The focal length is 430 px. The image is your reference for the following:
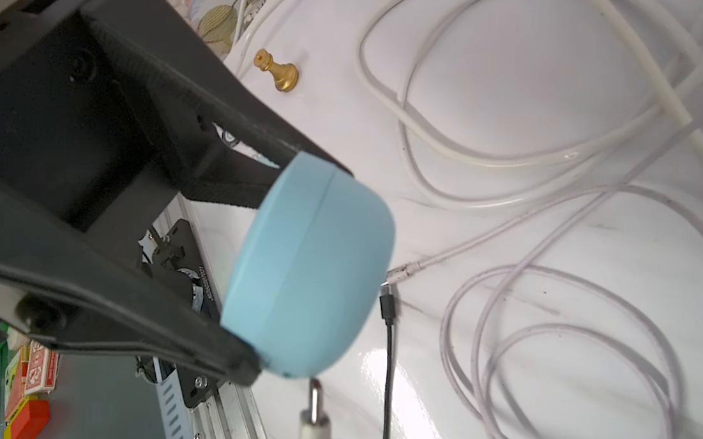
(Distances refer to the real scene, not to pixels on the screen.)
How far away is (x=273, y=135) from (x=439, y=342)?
22.6cm

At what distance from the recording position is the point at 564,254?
0.267 metres

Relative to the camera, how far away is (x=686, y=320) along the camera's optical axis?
22.9 centimetres

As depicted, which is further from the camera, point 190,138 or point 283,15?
point 283,15

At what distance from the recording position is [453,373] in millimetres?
280

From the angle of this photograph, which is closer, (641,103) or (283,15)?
(641,103)

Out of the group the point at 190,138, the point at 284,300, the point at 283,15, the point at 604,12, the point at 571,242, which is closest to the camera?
the point at 284,300

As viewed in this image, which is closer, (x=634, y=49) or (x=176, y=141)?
(x=176, y=141)

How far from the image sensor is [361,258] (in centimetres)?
8.1

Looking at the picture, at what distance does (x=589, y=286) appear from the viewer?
0.254 metres

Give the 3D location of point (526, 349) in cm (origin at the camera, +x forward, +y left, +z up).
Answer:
(26.3, -10.0, -7.1)

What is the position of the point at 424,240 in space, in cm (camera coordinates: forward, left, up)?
(31.9, -5.0, -1.4)

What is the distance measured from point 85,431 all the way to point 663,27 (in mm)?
673

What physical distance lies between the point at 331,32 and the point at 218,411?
0.366 m

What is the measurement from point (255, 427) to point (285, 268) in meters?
0.333

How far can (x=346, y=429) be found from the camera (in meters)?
0.310

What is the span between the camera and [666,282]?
23.8 cm

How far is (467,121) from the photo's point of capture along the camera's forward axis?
1.076 ft

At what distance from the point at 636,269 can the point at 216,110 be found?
0.777ft

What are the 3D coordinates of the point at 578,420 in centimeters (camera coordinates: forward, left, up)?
(24.0, -11.7, -9.9)

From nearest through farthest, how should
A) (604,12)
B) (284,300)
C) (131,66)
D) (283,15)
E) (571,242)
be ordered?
1. (284,300)
2. (131,66)
3. (571,242)
4. (604,12)
5. (283,15)

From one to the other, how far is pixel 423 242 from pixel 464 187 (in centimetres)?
4.5

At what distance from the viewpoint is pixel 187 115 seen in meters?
0.124
